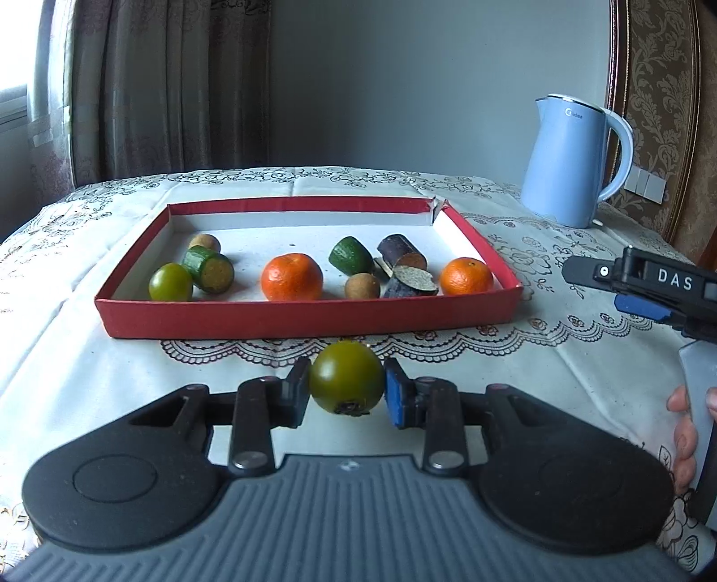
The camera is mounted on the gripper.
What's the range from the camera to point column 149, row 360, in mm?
roughly 186 mm
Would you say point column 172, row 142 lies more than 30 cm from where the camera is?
yes
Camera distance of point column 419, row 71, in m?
roughly 0.963 m
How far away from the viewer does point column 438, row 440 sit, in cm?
roughly 6.7 cm
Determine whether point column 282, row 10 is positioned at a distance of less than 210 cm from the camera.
yes
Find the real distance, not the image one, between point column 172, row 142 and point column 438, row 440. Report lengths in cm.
roughly 97.4 cm
